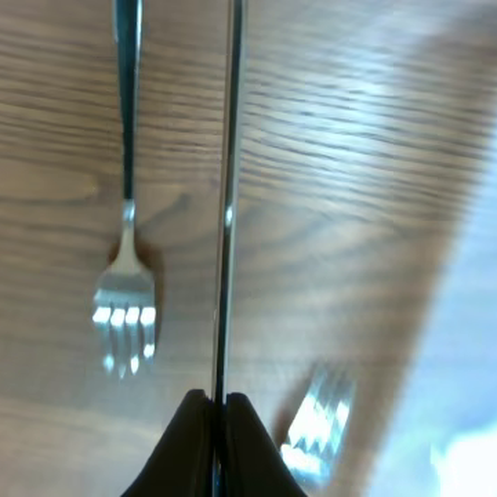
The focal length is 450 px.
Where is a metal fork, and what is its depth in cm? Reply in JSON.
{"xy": [316, 434], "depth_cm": 22.8}
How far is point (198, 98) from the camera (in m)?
0.182
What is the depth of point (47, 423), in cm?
23.2
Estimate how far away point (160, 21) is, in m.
0.174
